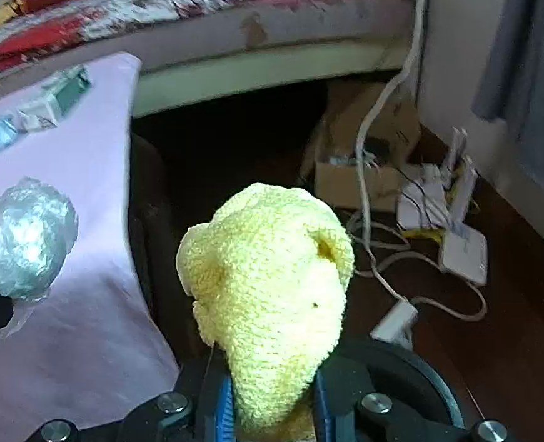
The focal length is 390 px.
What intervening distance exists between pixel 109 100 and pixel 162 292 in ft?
1.163

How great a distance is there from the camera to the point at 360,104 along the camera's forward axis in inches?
39.77

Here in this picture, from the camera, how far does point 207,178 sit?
104.9cm

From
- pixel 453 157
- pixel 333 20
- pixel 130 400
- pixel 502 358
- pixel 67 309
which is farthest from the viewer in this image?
pixel 453 157

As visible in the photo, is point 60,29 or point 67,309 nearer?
point 67,309

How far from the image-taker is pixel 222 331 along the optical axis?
95 millimetres

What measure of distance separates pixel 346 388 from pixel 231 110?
4.157ft

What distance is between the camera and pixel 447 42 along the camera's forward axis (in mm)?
834

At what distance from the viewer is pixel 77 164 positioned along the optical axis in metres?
0.355

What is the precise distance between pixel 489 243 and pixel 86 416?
0.878 m

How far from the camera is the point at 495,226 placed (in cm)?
82.3

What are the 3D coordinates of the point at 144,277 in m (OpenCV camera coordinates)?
(-0.242, 0.106, 0.696)

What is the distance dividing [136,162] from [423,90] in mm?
798

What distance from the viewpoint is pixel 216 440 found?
2.74 inches

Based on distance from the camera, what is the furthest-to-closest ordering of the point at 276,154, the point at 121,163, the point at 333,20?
the point at 276,154 → the point at 333,20 → the point at 121,163

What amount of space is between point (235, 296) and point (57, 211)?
112mm

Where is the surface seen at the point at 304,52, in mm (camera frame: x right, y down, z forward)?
(75, -393, 837)

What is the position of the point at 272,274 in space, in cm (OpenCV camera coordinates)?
(0.0, 1.4, 9.7)

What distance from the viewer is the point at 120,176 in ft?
1.075

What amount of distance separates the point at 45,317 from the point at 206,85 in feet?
2.203

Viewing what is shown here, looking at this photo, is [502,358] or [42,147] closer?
[42,147]

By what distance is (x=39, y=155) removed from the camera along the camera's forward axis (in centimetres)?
38.5

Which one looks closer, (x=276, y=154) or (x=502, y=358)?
(x=502, y=358)
